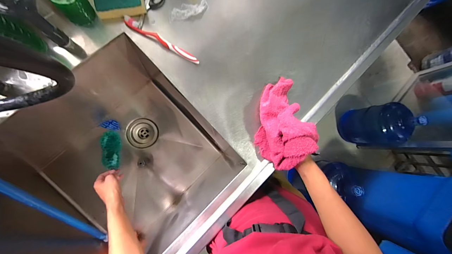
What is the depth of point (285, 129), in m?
0.403
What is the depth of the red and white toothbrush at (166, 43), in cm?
45.7
